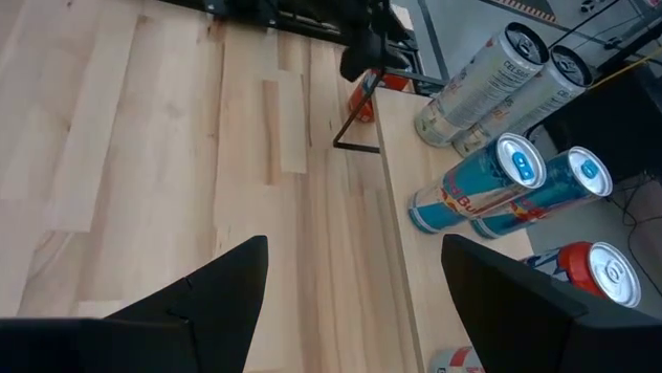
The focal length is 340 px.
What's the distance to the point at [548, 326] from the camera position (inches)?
About 2.5 in.
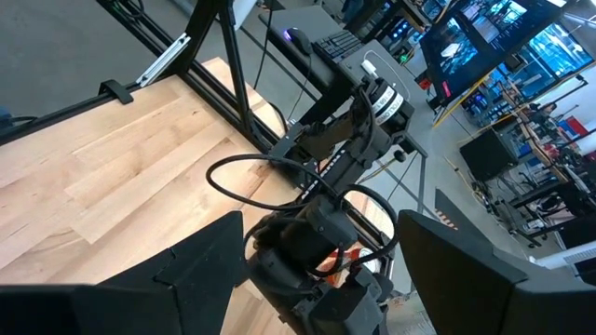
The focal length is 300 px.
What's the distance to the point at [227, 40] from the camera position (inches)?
About 25.5 in.
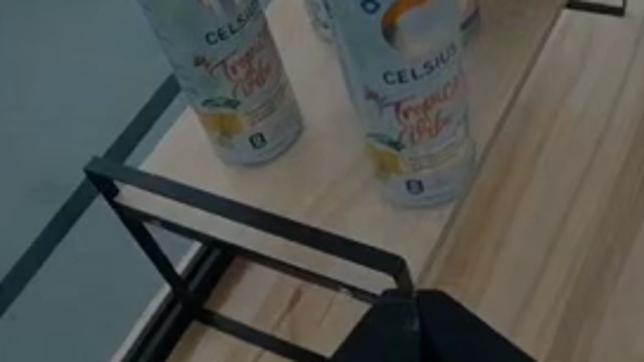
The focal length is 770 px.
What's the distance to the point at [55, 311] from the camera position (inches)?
About 65.9 in.
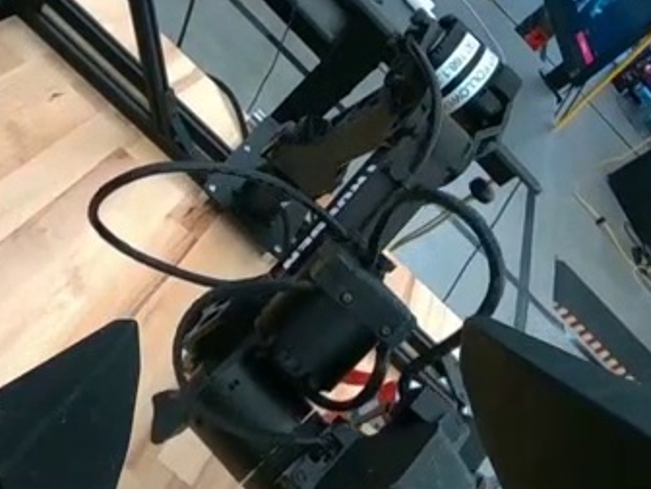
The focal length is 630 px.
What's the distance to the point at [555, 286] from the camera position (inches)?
About 130.8 in.
